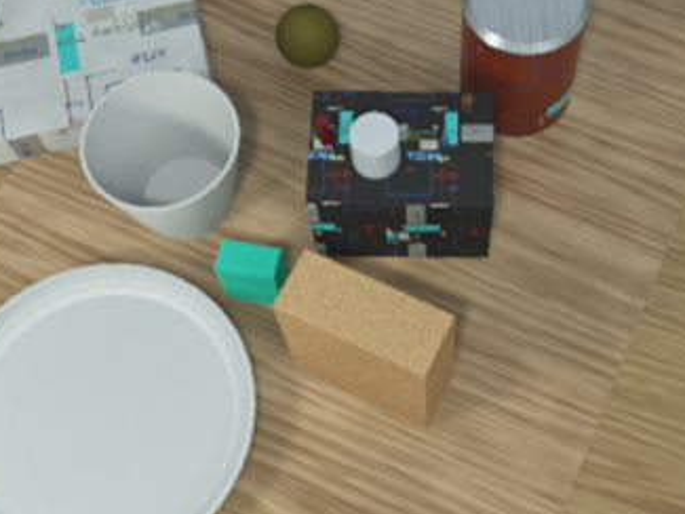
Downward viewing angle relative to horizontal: 68 degrees
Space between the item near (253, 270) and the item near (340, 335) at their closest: 1 inch
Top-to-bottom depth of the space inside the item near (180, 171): 3 inches
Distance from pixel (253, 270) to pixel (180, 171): 5 inches
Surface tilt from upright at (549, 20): 90 degrees
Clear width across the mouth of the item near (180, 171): 3 inches
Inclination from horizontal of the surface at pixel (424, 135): 0 degrees
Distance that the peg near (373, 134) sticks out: 1 inch
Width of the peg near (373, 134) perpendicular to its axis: 1 inch
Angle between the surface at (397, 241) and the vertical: 0 degrees
